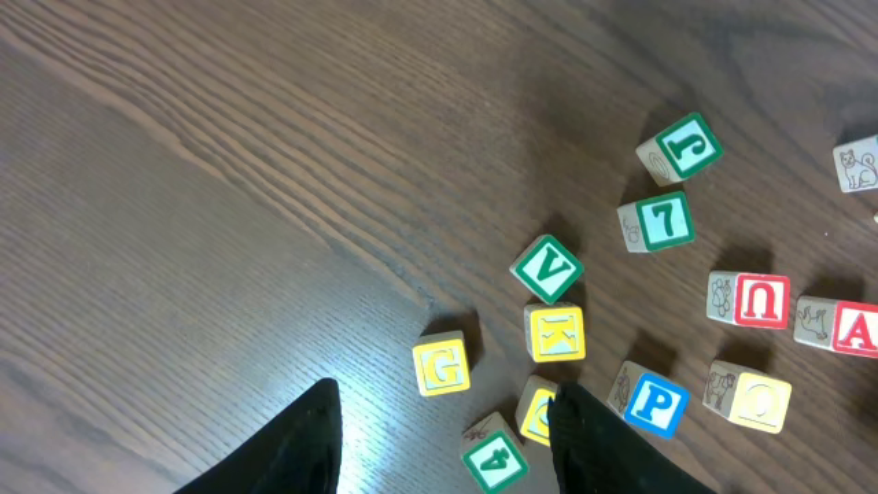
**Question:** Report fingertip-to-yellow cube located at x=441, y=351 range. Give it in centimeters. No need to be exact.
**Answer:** 17 centimeters

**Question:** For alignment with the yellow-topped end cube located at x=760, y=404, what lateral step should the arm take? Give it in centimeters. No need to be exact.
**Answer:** right 18 centimeters

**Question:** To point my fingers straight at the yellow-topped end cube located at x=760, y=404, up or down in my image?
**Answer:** down

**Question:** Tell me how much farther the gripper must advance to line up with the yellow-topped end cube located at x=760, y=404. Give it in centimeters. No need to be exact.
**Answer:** 12 centimeters

